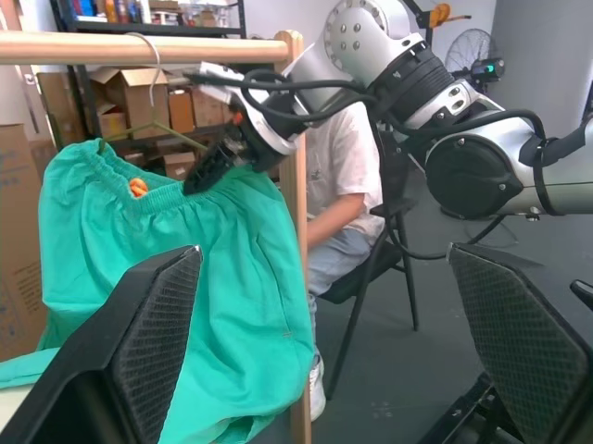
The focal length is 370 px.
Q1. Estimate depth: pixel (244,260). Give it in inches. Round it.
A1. 15 in.

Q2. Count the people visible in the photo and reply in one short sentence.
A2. There is one person visible.

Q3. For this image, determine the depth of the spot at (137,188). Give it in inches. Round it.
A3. 15 in.

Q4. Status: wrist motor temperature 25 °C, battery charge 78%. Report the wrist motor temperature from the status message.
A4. 25 °C

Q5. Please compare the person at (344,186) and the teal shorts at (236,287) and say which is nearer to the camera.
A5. The teal shorts.

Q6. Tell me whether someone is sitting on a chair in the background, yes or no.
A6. Yes, someone is seated there.

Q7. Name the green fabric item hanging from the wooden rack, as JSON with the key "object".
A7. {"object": "shorts"}

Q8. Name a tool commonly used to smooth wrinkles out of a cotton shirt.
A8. A clothes iron

